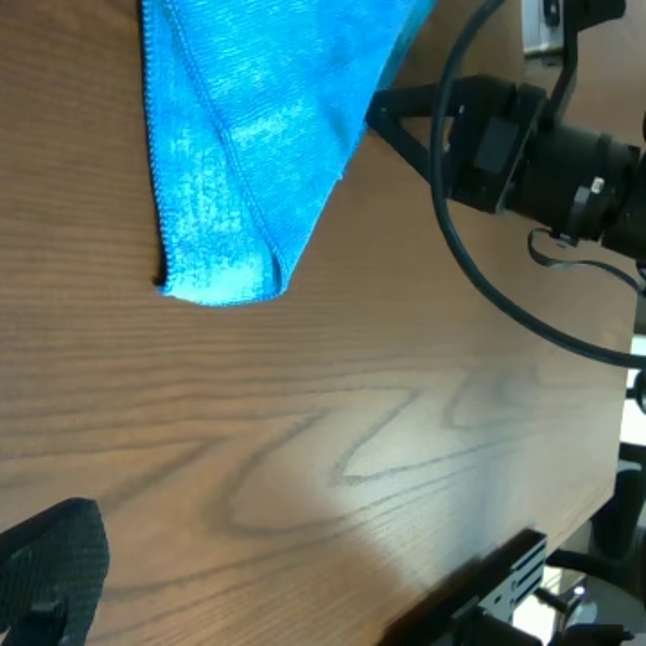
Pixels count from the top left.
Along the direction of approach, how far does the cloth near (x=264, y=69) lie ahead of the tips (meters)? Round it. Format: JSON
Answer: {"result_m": 0.24}
